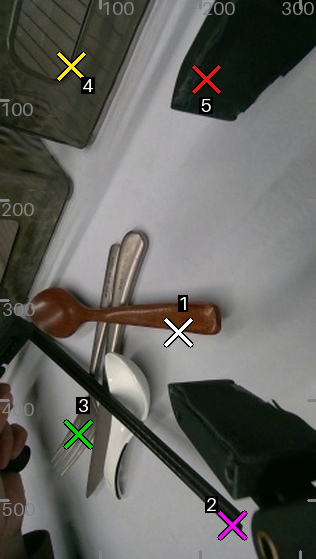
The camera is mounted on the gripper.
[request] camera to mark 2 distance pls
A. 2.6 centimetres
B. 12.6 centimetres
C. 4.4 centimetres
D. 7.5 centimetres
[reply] B.
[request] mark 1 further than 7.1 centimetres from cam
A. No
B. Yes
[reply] B.
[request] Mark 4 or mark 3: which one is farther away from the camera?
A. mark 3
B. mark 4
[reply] A.
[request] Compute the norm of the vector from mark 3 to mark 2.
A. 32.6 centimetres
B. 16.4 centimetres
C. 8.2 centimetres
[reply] B.
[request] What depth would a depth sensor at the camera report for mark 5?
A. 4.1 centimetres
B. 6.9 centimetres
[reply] B.
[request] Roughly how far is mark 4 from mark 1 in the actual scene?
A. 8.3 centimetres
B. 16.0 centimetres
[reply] B.
